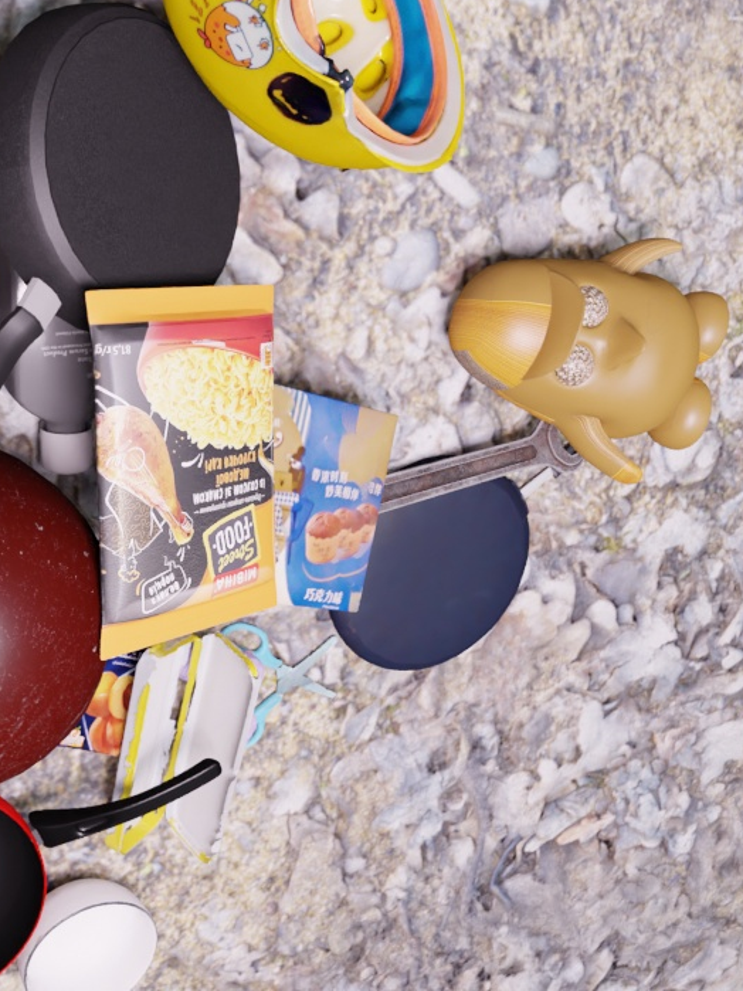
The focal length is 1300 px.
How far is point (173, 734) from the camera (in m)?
0.963
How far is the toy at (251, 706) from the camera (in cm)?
104.2
